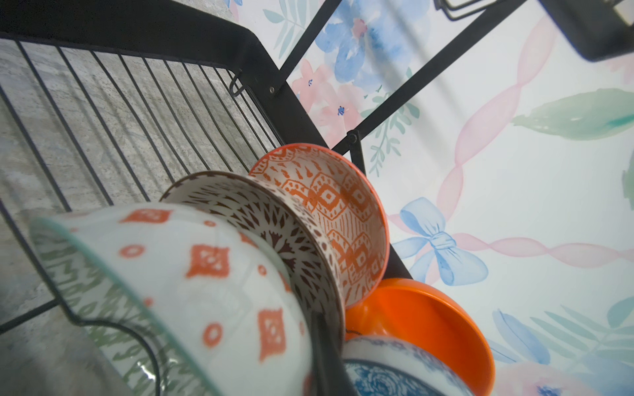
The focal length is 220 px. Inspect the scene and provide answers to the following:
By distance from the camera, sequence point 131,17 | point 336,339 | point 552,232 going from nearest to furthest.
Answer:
point 336,339 < point 131,17 < point 552,232

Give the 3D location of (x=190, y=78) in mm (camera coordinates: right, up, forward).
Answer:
(-113, 117, 230)

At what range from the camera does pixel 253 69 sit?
0.257m

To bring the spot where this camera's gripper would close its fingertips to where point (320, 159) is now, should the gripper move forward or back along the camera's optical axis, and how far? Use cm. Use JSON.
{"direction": "forward", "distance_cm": 6.5}

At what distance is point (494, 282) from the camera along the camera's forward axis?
31.4cm

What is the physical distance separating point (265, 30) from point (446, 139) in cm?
32.4

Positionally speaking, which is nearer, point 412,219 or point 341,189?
point 341,189

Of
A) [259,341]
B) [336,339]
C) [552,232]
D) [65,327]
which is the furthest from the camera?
[552,232]

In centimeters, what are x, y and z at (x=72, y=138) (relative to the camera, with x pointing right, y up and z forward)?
(-14.4, 3.6, 14.1)

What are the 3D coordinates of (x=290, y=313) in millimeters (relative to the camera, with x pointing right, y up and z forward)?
(-3, -33, 68)

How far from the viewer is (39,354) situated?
0.342 feet

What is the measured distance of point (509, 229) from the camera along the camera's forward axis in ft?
0.940

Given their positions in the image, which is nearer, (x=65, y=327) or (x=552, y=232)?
(x=65, y=327)

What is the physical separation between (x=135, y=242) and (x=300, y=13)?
1.289 ft

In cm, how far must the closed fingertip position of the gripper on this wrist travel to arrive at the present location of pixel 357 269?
8.7

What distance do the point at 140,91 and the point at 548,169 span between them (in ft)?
1.391

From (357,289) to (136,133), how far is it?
207mm

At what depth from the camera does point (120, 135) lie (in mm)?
173

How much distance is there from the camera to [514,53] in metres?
0.238

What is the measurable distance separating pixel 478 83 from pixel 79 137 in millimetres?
387

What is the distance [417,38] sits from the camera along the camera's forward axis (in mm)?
274

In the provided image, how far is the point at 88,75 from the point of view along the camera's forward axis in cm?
17.8

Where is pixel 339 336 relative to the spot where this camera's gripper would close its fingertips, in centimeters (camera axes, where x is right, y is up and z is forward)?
(1.6, 0.1, -0.9)

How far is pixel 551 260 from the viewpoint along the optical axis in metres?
0.274

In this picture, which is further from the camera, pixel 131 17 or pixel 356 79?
pixel 356 79

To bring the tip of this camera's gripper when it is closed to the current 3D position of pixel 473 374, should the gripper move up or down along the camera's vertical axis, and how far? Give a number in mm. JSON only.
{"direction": "down", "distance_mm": 77}

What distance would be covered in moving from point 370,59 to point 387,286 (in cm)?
28.0
